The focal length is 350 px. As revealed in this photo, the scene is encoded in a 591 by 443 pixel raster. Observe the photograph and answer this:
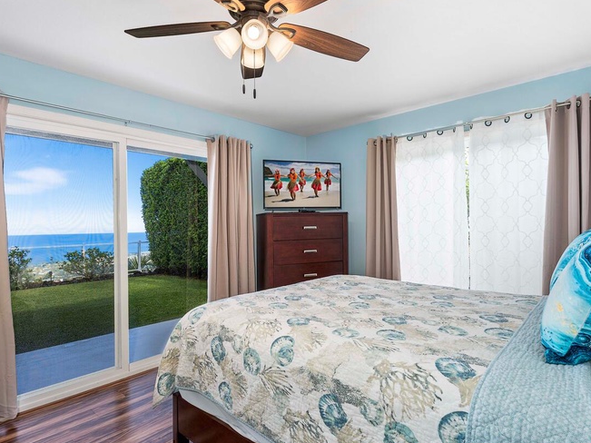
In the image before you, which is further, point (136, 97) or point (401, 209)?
point (401, 209)

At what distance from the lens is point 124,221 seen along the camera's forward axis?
121 inches

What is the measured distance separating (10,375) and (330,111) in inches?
136

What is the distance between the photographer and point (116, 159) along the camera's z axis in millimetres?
3040

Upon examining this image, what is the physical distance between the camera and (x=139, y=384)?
2.84 meters

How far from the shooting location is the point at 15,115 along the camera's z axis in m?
2.46

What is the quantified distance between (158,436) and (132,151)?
2326mm

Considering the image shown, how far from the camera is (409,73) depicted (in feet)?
9.25

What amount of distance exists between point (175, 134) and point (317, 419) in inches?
117

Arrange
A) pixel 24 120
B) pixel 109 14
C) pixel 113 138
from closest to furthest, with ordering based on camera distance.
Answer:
1. pixel 109 14
2. pixel 24 120
3. pixel 113 138

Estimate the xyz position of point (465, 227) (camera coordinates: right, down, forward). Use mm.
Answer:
(1577, 61, 3226)

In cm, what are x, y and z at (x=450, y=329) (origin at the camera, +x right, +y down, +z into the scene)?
(62, 43, 138)

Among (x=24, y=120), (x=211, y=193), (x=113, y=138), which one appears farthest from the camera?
(x=211, y=193)

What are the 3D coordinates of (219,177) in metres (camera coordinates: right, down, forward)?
(-0.77, -0.44, 3.53)

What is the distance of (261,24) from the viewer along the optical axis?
1.65 meters

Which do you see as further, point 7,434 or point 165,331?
point 165,331

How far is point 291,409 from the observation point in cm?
123

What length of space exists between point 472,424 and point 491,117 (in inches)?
116

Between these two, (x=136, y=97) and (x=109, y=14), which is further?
(x=136, y=97)

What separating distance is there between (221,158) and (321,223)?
1269mm

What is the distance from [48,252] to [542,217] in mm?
3935

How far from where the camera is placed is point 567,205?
2618mm

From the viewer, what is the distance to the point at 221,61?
8.44ft
